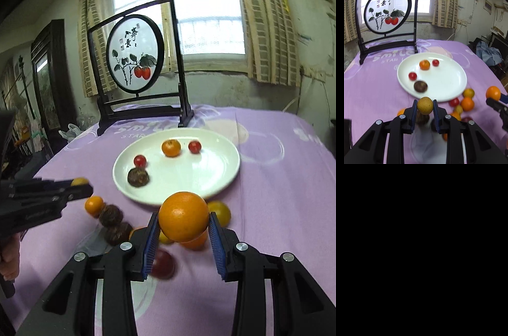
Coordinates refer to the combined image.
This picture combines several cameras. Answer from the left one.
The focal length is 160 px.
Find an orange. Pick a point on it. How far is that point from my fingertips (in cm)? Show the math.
Where the fingertips would meet: at (186, 220), depth ≈ 12.9 cm
Orange: at (184, 216), depth ≈ 10.0 cm
Ahead = object depth − fingertip depth = 10.0 − 12.9 = -2.9 cm
Right of the fingertips ≈ -0.1 cm
Down from the fingertips ≈ -1.1 cm
Straight-line distance = √(ahead² + right² + down²) = √((-2.9)² + (-0.1)² + (-1.1)²) = 3.1 cm
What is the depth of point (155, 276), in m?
0.16
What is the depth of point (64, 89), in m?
1.09
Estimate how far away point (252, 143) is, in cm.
36.7
